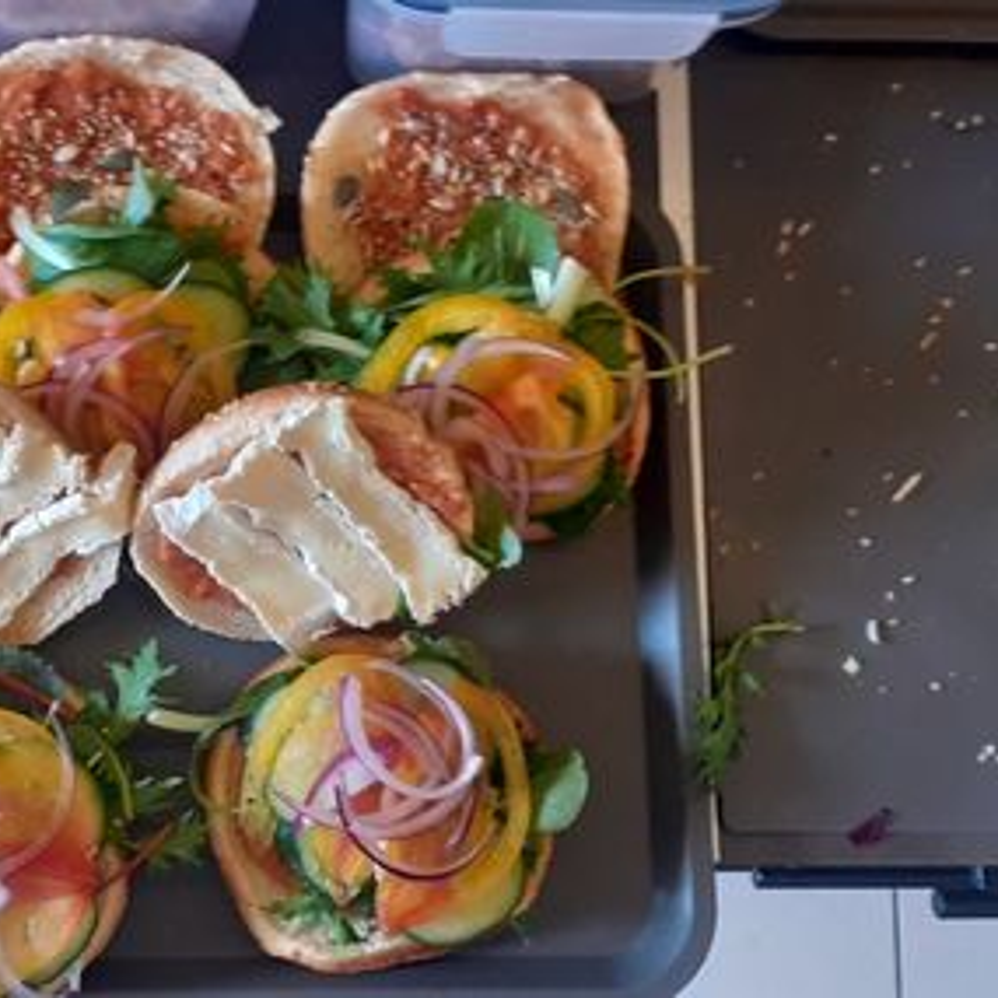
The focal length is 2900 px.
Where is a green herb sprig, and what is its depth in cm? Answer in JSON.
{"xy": [733, 695], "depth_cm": 93.3}
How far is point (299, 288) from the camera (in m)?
0.926
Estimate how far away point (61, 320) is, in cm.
88.9
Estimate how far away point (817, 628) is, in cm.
95.1
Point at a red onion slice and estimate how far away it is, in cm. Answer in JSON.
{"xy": [544, 355], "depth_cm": 89.2}
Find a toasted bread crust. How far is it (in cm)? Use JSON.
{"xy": [222, 449], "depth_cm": 86.5}
